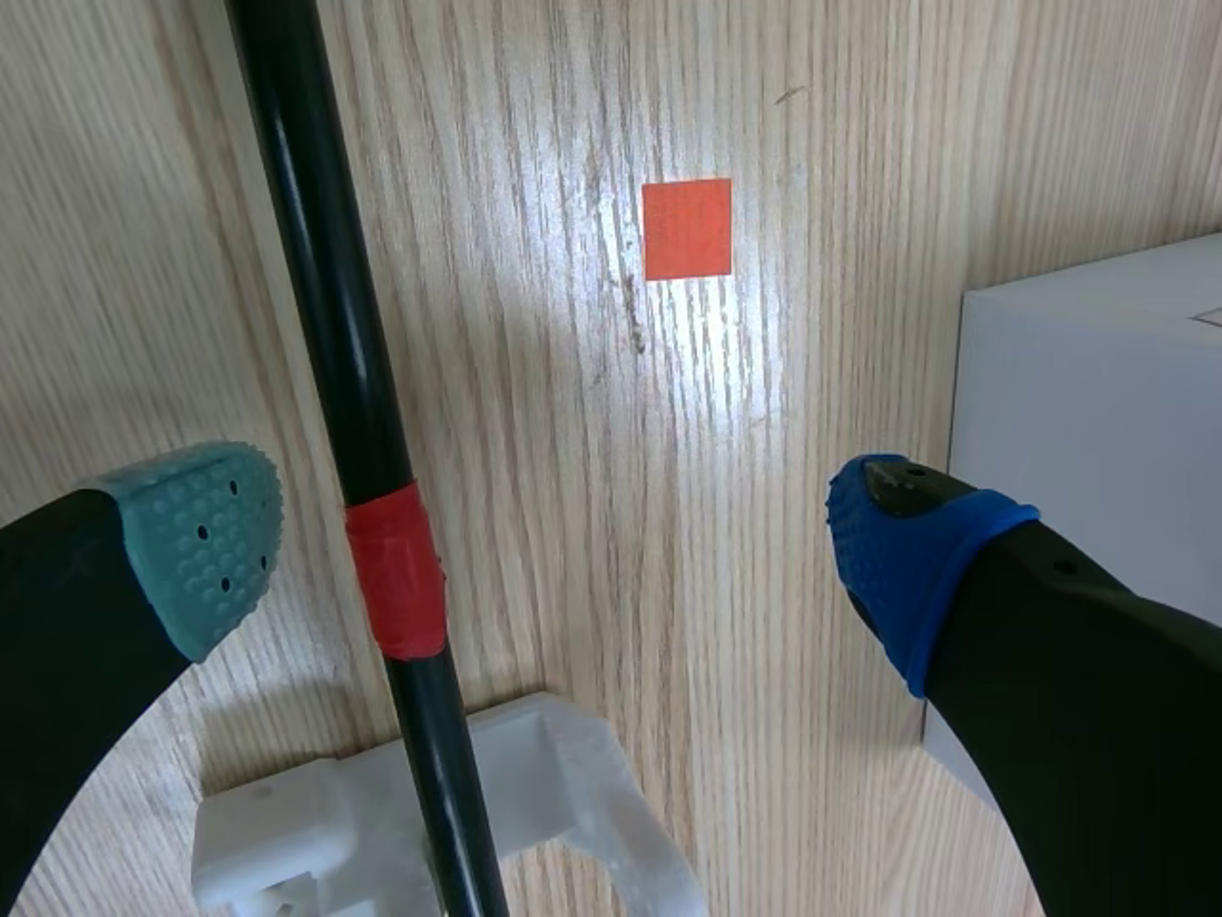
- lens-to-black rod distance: 100mm
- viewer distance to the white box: 160mm
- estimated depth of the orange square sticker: 151mm
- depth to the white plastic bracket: 138mm
